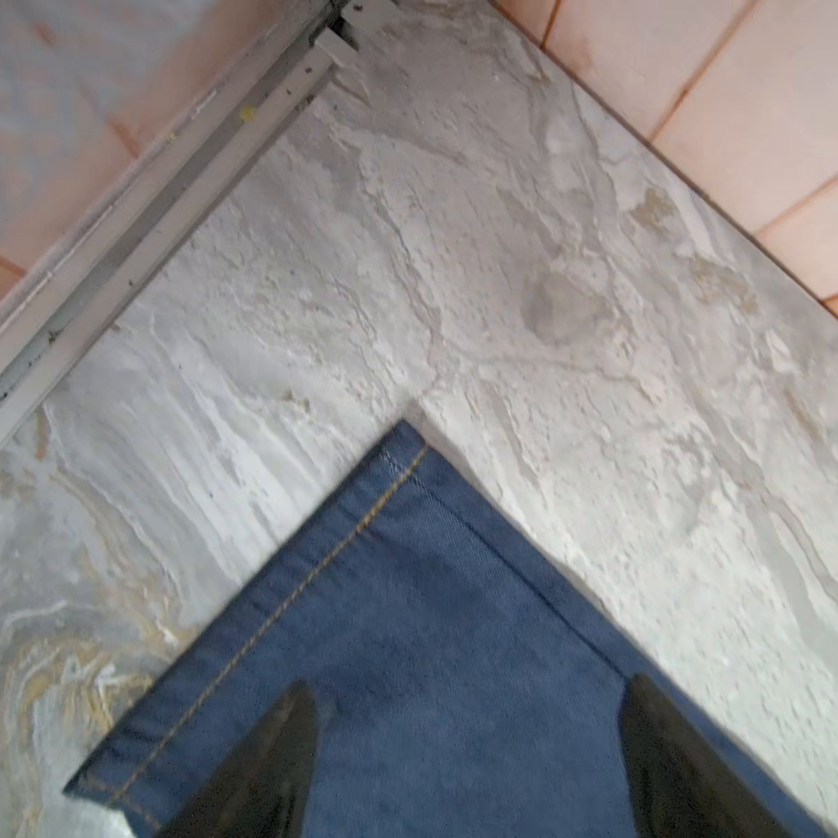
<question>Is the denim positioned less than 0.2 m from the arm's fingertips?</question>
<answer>Yes</answer>
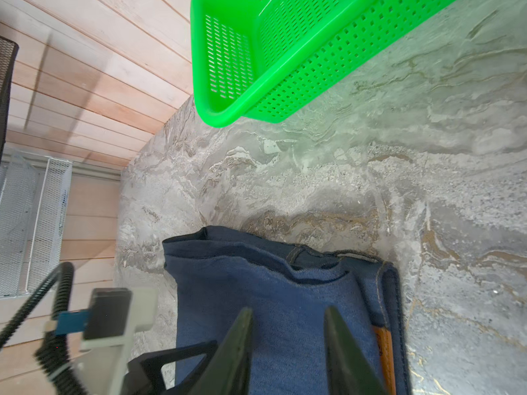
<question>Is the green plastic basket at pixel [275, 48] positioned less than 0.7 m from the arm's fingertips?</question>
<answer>Yes</answer>
